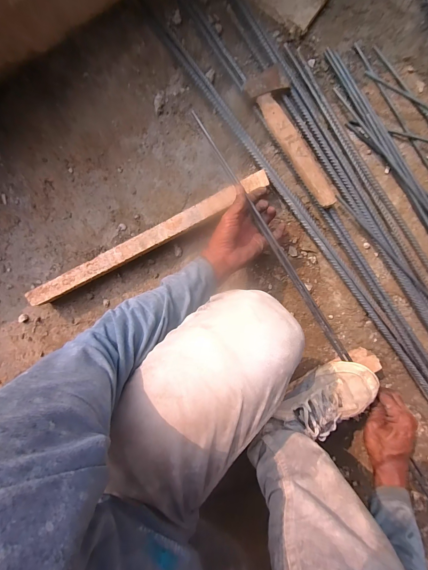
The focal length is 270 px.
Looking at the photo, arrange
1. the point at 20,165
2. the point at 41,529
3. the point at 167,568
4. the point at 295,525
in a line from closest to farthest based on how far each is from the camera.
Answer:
the point at 41,529
the point at 167,568
the point at 295,525
the point at 20,165

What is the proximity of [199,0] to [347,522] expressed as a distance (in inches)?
33.02

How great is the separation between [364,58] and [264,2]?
216 mm

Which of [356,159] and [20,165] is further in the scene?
[20,165]

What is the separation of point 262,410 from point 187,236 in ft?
1.283

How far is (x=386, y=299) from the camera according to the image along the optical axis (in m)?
0.529

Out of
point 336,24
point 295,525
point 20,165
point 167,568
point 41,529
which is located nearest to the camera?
point 41,529

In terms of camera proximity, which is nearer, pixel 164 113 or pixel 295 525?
pixel 295 525

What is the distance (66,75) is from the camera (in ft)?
1.773

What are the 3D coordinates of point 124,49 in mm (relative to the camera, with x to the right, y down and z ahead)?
(-173, -450, 520)

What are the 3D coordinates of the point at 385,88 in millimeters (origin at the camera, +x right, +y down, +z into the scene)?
(325, -374, 524)

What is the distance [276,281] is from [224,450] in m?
0.359

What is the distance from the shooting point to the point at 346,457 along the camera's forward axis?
60.6cm

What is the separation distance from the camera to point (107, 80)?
535 millimetres

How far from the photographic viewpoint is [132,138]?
0.569 meters

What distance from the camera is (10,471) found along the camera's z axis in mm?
135

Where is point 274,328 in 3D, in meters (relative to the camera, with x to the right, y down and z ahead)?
(0.066, 0.048, 0.304)

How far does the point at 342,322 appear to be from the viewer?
582 mm

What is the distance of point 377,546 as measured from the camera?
0.269 m

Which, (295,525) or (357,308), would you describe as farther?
(357,308)

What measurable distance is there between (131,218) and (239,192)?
0.273m

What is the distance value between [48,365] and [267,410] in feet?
0.773

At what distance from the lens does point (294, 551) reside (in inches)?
10.20
